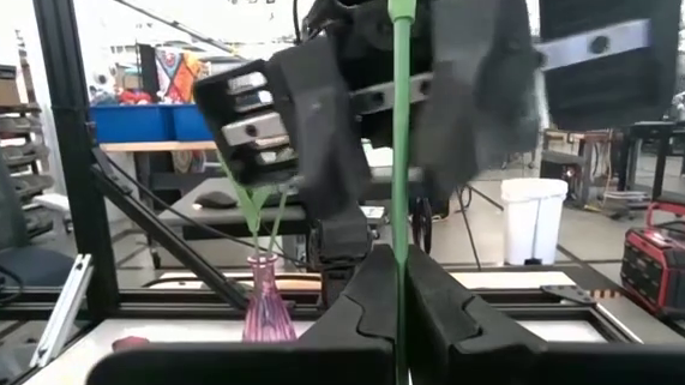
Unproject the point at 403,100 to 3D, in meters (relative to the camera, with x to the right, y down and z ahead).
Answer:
(0.016, -0.024, 0.102)

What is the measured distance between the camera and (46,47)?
52.0 centimetres

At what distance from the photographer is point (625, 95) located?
0.455ft

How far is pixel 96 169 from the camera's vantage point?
0.550m

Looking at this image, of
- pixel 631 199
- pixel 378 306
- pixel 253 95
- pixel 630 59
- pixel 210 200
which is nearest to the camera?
pixel 378 306

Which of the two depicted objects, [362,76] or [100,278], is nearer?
[362,76]

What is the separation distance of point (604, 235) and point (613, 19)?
392.4 cm

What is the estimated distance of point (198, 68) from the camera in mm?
3419

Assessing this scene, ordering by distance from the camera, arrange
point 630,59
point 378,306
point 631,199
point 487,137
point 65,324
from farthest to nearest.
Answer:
1. point 631,199
2. point 65,324
3. point 630,59
4. point 487,137
5. point 378,306

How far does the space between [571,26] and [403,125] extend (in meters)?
0.083

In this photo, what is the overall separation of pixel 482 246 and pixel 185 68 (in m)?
2.848

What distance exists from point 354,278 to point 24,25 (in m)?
4.205

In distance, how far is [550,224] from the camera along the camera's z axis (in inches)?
108.86

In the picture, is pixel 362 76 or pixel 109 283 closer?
pixel 362 76

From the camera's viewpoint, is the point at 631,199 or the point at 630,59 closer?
the point at 630,59

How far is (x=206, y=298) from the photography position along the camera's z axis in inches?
25.25

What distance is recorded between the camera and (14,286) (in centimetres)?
67.4

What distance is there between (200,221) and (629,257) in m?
2.661

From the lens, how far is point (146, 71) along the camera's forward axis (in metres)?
2.953

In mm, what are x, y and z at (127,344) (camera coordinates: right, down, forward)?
(-267, 190, 492)

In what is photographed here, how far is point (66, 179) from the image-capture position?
550 millimetres

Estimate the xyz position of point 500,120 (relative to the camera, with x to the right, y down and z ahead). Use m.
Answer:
(0.053, -0.024, 0.128)

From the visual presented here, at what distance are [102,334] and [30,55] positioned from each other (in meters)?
3.612
